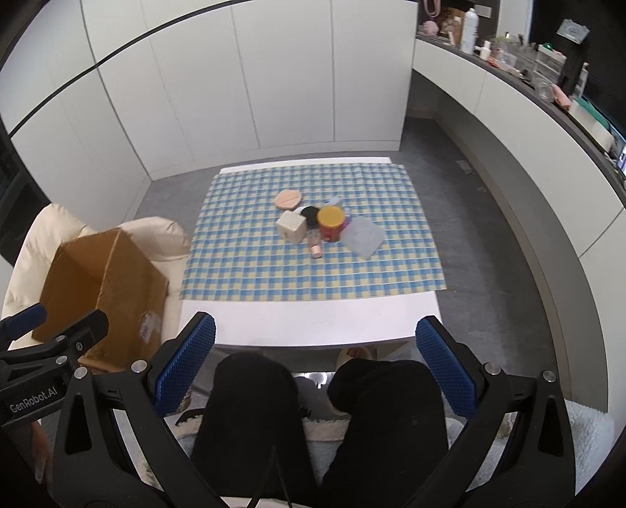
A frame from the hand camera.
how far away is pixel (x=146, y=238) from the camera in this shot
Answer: About 537 millimetres from the camera.
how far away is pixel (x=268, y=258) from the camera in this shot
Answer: About 522 millimetres from the camera.
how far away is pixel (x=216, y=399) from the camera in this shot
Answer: About 281 millimetres from the camera.
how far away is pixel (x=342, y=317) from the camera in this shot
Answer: About 443 millimetres from the camera.
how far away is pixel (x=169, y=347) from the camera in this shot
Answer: About 75 millimetres from the camera.
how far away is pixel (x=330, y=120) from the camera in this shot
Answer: About 1280 millimetres from the camera.
